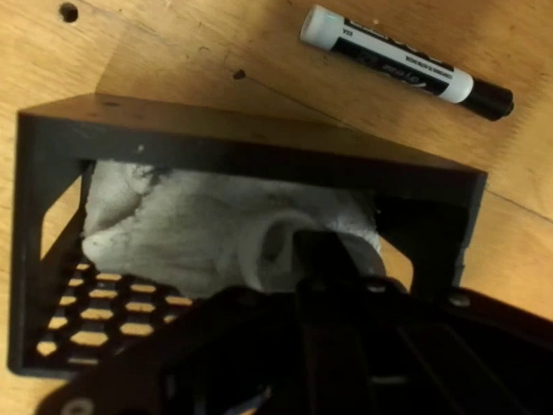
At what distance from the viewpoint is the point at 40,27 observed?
0.779ft

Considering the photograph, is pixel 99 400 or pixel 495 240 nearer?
pixel 99 400

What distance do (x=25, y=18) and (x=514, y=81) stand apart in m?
0.26

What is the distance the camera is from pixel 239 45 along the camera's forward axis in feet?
0.85

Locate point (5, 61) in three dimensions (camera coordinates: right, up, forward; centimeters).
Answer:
(-13.5, 7.3, 23.8)

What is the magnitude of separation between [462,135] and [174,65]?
16.4 centimetres

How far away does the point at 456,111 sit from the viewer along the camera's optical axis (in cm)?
29.0

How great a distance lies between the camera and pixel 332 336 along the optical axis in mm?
101

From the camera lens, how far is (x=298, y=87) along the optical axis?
0.27 meters

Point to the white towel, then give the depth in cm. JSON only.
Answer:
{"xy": [180, 227], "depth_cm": 19.4}

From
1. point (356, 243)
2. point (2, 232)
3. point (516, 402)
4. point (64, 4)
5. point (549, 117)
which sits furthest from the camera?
point (549, 117)

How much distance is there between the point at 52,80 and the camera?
0.803 feet

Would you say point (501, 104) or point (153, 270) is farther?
point (501, 104)

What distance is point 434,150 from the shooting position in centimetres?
29.4

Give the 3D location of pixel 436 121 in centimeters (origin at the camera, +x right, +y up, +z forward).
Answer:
(8.8, 4.8, 28.9)

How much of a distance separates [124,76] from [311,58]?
0.10m

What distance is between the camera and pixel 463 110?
0.29 m

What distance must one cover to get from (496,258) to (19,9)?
0.980 ft

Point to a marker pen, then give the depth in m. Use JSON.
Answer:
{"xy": [406, 61], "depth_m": 0.259}
